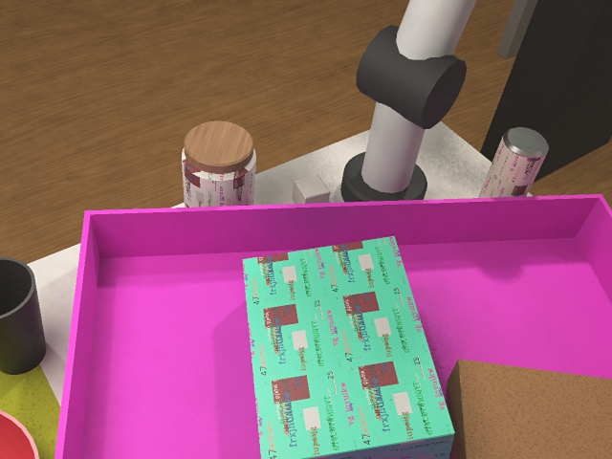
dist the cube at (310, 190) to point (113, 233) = 24cm.
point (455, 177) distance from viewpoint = 89cm.
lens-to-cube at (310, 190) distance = 80cm.
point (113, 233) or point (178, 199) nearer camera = Point (113, 233).
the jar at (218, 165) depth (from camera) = 69cm.
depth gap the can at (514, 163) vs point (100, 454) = 16cm.
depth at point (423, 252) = 79cm.
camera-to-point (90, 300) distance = 66cm.
